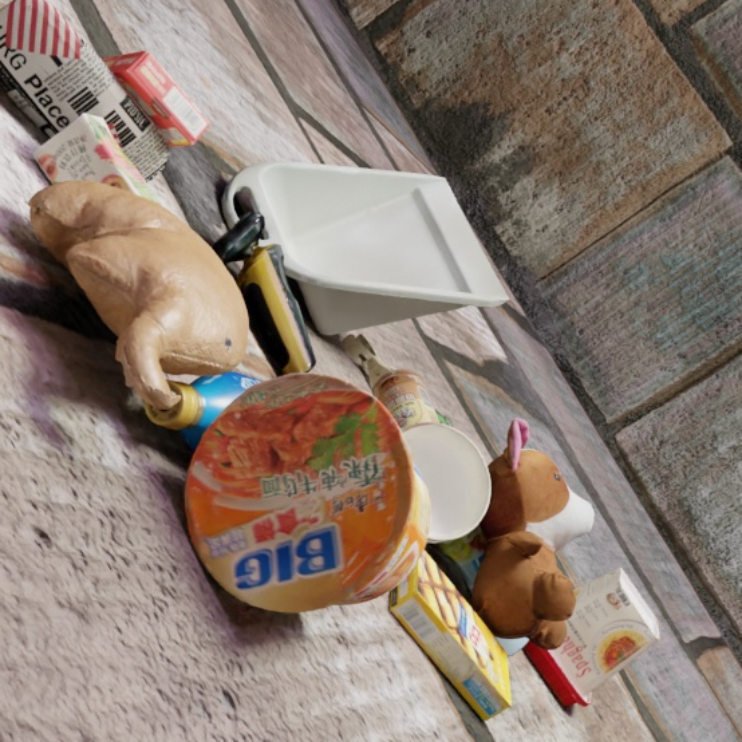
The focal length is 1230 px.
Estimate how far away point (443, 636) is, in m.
1.05
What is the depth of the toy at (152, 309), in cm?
78.4
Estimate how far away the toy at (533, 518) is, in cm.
117.3
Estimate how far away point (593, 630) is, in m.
1.28
